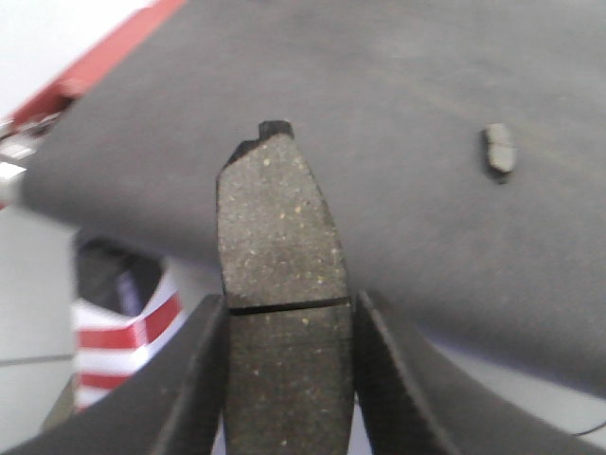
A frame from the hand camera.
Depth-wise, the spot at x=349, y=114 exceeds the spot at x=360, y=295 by 21.0 inches.
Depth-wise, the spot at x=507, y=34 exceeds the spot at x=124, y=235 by 14.9 inches.
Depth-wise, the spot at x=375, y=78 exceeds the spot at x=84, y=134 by 6.6 inches.
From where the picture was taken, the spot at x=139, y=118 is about 23.1 inches away.
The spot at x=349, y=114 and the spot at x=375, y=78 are 4.3 inches apart.
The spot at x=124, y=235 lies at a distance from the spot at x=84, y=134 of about 5.4 inches.
